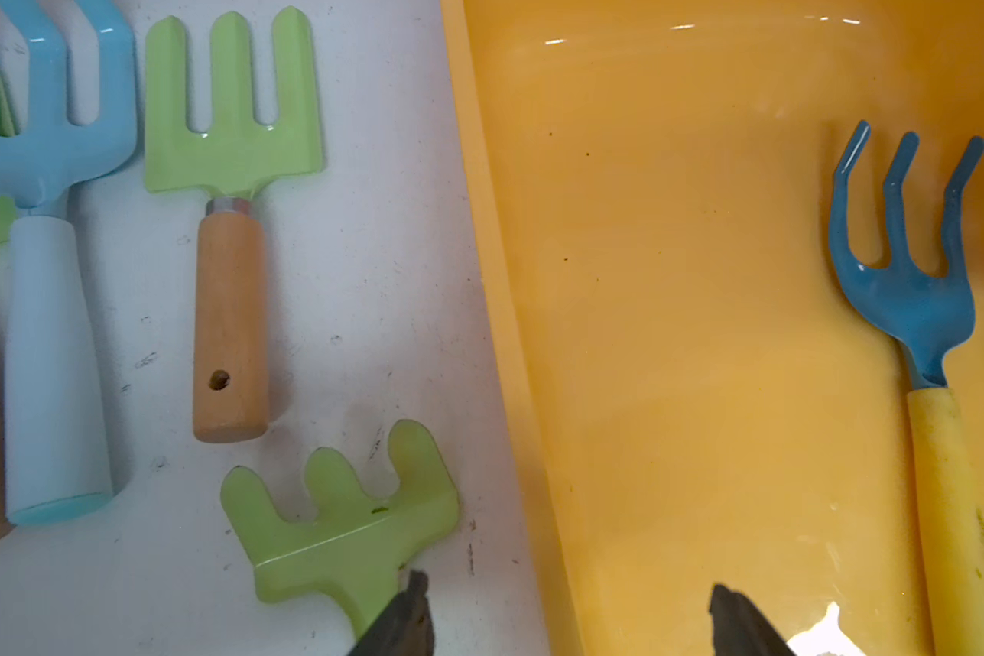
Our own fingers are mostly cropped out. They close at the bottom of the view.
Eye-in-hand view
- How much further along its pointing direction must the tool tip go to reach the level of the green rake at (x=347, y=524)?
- Approximately 73 mm.
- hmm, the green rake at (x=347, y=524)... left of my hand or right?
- Confirmed: left.
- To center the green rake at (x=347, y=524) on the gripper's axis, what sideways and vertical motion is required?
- Move the gripper 78 mm to the left and 54 mm down.
